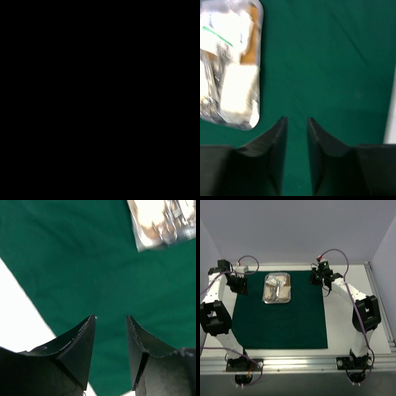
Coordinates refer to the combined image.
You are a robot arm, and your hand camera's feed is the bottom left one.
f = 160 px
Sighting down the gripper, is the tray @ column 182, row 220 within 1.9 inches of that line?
No
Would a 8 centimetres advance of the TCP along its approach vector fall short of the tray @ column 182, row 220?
Yes
